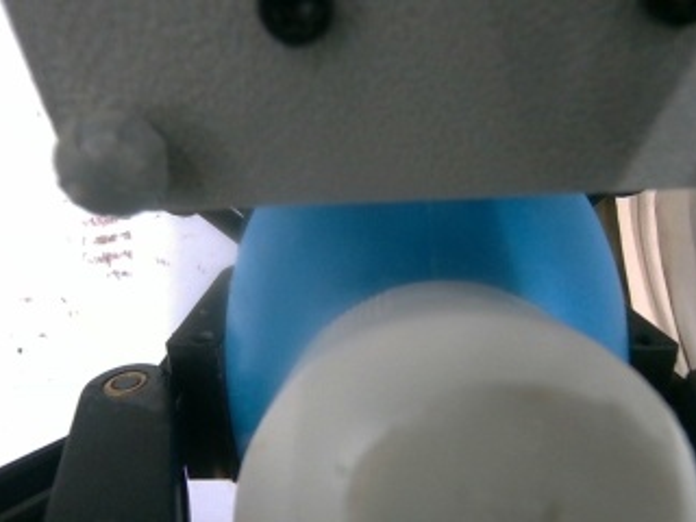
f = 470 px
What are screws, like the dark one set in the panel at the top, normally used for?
Fastening parts together
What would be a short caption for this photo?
Blue object with a white cap in a gripper
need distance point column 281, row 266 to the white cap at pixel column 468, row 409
The distance separating point column 281, row 266 and the white cap at pixel column 468, row 409 is roughly 4.5 cm.
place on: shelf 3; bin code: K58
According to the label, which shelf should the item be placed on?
Shelf 3
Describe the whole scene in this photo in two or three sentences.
A close-up view shows a blue rounded object with a whitish cap-like part in front of it, held between black mechanical parts. A dark grey textured panel with black screws covers the top of the view. The background on the left is bright white with some faint reddish-brown and dark marks.
